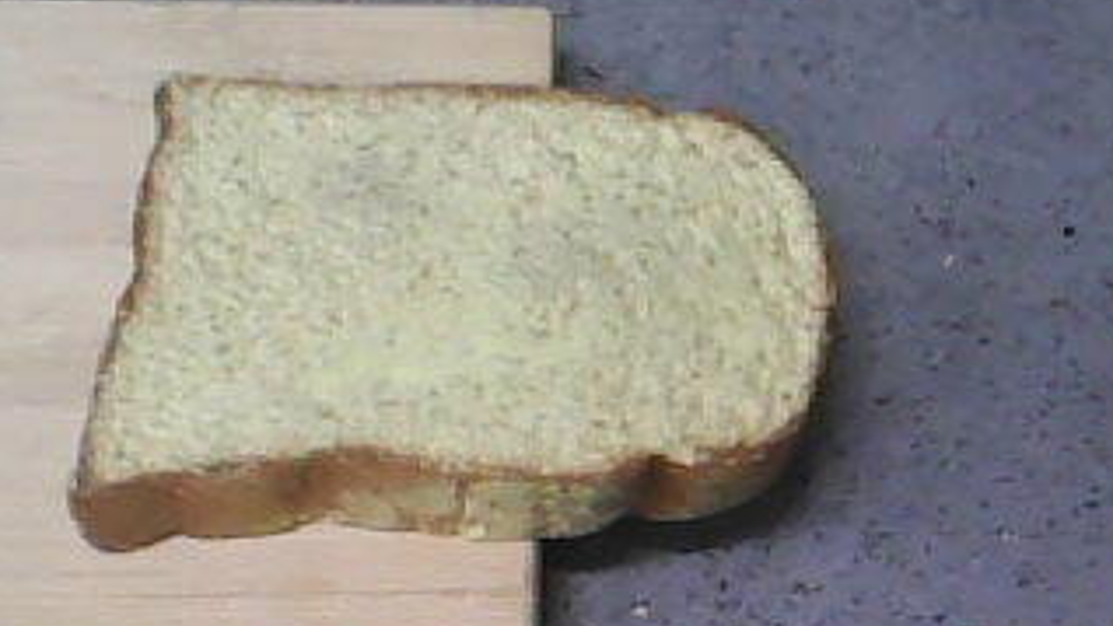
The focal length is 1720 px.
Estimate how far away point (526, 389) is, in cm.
32.9
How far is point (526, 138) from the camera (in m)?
0.372
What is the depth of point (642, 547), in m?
0.348
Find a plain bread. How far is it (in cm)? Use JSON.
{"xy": [460, 306], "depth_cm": 34.1}
